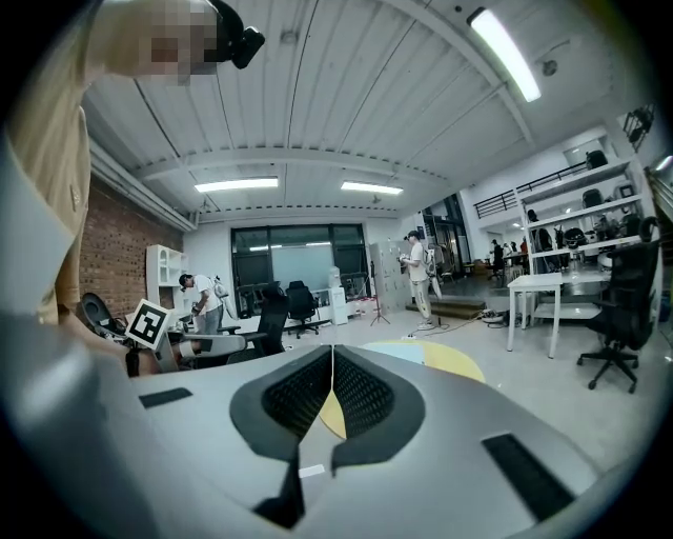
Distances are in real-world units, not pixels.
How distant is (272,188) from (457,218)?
6997 mm

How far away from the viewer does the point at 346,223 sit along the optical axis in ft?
15.24

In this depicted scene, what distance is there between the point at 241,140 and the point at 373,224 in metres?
3.87

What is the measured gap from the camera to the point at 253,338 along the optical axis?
41.43 inches

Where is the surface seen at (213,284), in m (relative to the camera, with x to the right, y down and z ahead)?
(-2.029, 0.289, 2.300)

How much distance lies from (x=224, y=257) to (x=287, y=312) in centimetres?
296.6

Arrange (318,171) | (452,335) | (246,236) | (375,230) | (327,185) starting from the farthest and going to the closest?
(375,230) → (246,236) → (327,185) → (318,171) → (452,335)

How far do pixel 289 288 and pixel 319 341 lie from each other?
143.2 centimetres

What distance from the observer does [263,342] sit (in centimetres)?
146.1

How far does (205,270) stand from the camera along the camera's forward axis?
124.79 inches

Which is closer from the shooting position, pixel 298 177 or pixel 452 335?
pixel 452 335

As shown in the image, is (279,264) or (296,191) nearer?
(296,191)

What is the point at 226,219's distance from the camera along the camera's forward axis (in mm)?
3382

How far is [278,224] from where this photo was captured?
400.9 centimetres

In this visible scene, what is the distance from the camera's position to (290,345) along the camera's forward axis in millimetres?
2642

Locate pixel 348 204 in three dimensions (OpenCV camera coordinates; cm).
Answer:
(38.2, -168.7, 408.2)

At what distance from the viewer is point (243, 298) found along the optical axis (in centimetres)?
367.8
